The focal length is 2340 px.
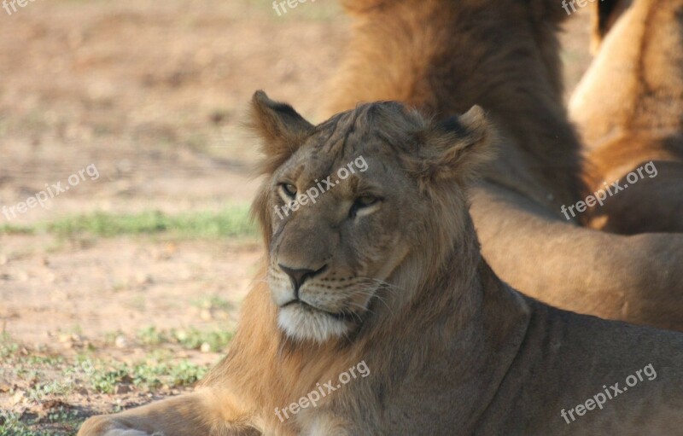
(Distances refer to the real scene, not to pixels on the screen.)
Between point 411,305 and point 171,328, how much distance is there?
4867 mm

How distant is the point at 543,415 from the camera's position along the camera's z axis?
7.97 m

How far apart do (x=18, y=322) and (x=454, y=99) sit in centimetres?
258

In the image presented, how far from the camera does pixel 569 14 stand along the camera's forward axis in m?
13.7

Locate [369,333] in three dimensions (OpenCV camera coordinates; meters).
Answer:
(0.09, 0.37, 7.46)

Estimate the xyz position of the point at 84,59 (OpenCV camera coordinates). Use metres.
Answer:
(-3.26, -2.02, 29.80)

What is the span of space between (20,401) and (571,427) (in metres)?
2.35

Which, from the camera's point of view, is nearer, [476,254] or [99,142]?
[476,254]

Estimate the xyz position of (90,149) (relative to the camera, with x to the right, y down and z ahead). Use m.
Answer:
(-2.38, -0.65, 22.27)

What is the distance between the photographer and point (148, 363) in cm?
1072

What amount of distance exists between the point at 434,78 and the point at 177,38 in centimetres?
1970

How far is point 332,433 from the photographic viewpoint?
742 cm

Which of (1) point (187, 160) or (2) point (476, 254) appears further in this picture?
(1) point (187, 160)

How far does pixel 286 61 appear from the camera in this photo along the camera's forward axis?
30375 mm

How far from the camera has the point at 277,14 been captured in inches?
1346

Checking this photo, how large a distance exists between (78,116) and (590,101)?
10865 millimetres

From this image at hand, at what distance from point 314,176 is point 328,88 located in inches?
230

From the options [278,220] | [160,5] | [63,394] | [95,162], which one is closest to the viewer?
[278,220]

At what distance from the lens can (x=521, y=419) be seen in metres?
7.98

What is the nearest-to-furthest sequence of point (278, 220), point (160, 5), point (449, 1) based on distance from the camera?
point (278, 220)
point (449, 1)
point (160, 5)

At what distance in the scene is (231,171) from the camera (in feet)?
73.2

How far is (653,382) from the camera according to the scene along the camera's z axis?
7965 mm

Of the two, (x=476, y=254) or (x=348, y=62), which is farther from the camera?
(x=348, y=62)
